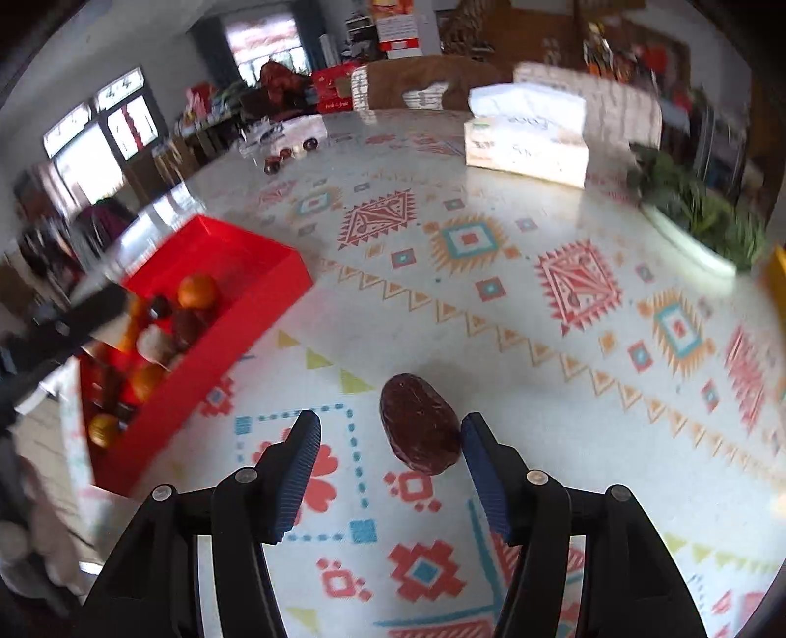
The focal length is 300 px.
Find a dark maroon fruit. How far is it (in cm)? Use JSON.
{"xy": [418, 421], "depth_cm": 12.0}
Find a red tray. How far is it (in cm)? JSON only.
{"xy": [255, 302], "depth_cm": 18.6}
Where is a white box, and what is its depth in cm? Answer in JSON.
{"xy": [533, 147], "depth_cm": 24.2}
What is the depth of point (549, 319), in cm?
17.0
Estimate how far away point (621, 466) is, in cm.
11.1
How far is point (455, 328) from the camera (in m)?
0.179
